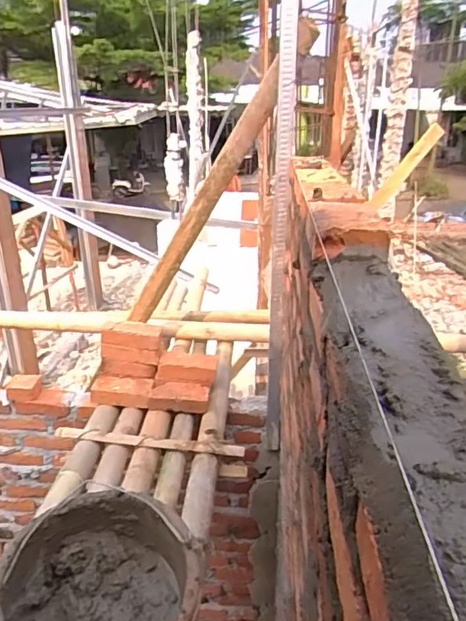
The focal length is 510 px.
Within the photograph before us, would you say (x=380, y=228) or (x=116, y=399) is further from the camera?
(x=116, y=399)

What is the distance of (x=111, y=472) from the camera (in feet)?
3.787

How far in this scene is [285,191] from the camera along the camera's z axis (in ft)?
3.927

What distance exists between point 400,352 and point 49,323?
158.9cm

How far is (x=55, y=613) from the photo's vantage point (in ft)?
2.270

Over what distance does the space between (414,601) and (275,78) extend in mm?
1142

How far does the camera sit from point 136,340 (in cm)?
140.1

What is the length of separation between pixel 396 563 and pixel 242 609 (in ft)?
5.783

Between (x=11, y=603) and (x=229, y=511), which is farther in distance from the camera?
(x=229, y=511)

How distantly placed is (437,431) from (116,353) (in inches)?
47.71

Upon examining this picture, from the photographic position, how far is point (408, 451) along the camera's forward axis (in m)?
0.255

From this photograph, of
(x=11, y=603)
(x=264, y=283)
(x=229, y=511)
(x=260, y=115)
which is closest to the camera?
(x=11, y=603)

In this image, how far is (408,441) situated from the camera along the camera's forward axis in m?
0.267

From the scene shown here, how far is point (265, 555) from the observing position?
5.276ft

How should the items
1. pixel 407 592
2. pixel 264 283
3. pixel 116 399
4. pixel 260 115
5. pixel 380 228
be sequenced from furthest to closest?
pixel 264 283, pixel 116 399, pixel 260 115, pixel 380 228, pixel 407 592

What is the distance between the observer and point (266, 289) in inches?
90.51

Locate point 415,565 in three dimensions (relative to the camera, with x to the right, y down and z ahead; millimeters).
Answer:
(71, 99, 194)

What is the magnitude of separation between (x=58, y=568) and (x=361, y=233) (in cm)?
63.3

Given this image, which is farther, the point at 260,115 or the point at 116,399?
the point at 116,399

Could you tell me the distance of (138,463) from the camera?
1.162m

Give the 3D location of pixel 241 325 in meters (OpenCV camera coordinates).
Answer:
(0.029, 0.048, 1.680)

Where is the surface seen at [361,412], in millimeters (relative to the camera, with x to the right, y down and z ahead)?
(77, 62, 305)
